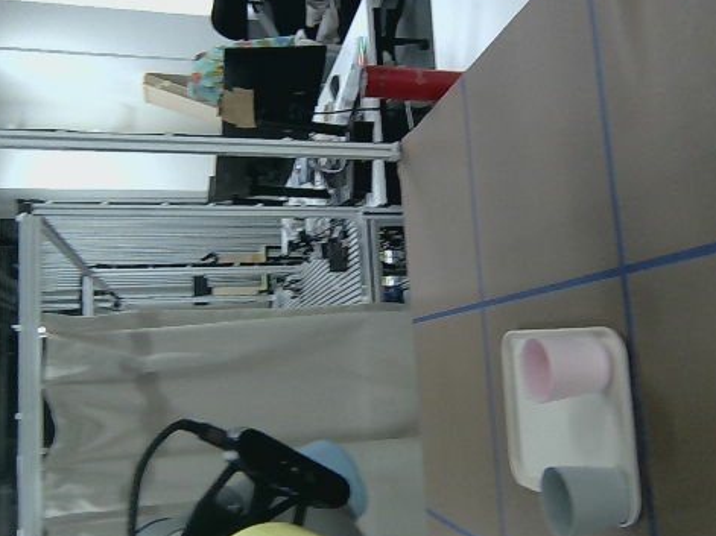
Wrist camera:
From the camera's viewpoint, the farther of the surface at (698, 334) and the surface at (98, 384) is the surface at (98, 384).
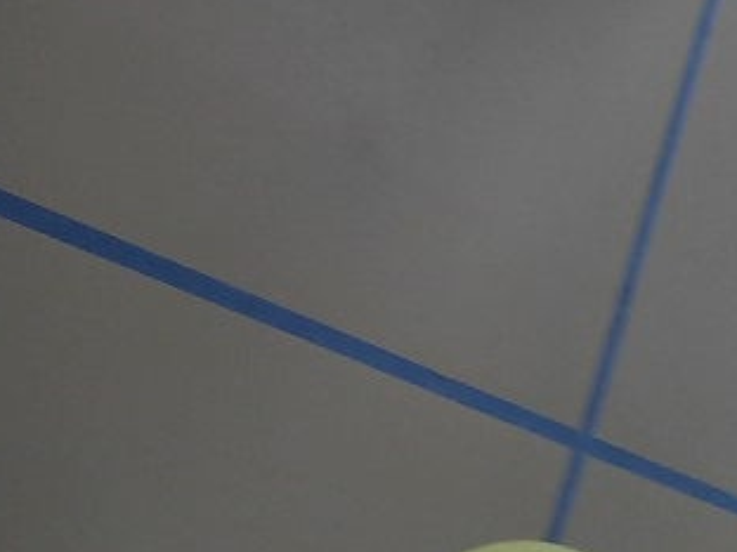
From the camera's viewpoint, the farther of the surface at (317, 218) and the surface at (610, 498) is the surface at (610, 498).
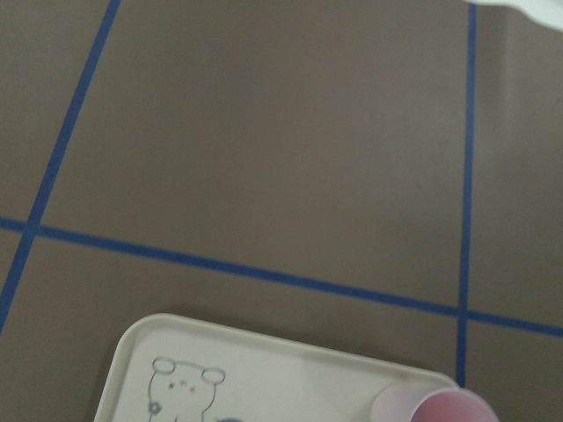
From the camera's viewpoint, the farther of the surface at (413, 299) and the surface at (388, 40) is the surface at (388, 40).
